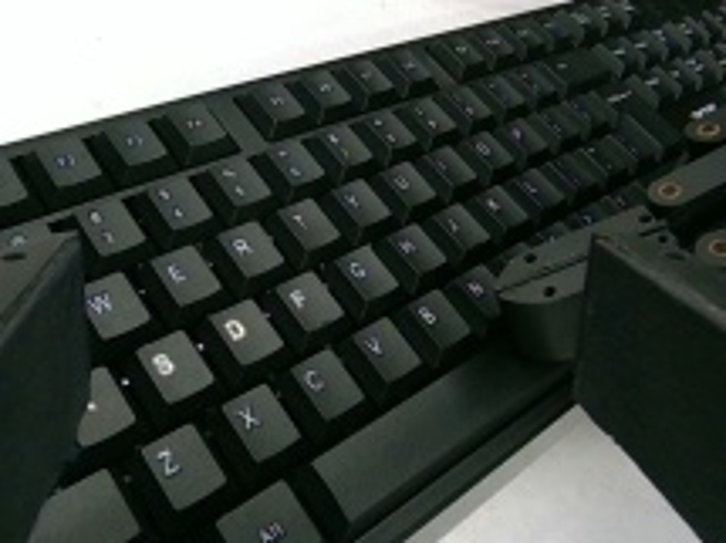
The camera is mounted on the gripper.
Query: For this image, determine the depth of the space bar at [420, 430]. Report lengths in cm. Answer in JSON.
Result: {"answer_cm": 17.0}
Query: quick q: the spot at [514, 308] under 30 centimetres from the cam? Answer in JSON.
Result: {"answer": true}
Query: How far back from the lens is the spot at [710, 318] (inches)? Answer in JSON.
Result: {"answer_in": 3.2}
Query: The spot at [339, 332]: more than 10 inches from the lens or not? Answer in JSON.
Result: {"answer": false}
